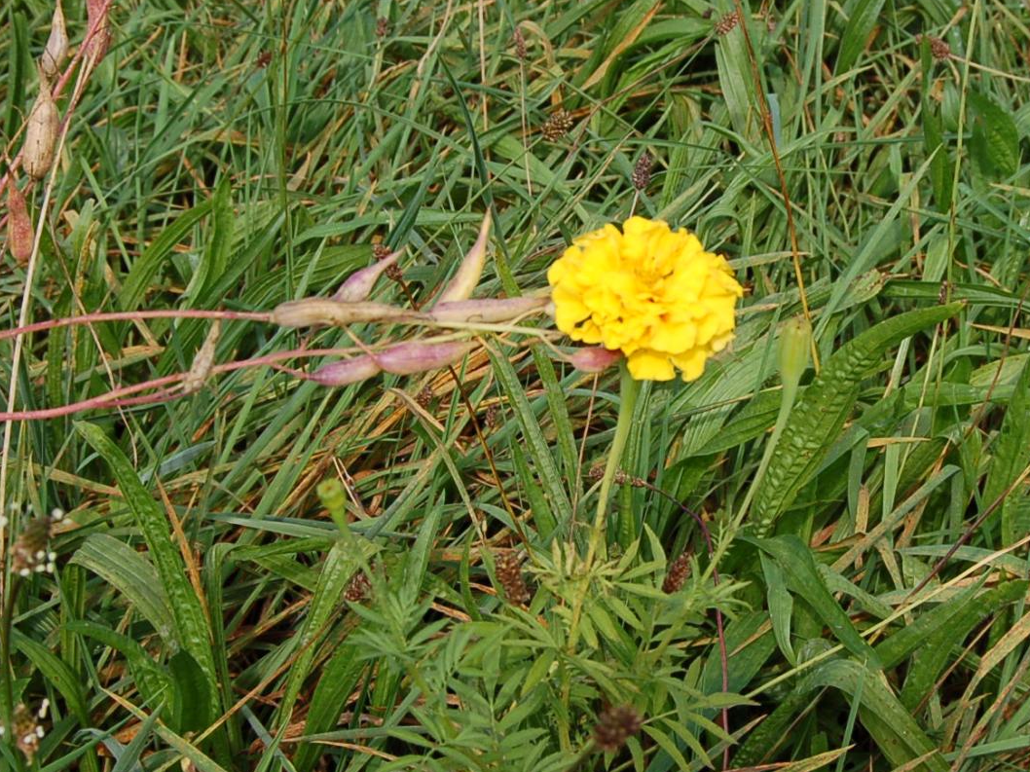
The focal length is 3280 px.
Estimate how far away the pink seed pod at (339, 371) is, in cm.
84.5
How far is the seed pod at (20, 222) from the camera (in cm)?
89.1
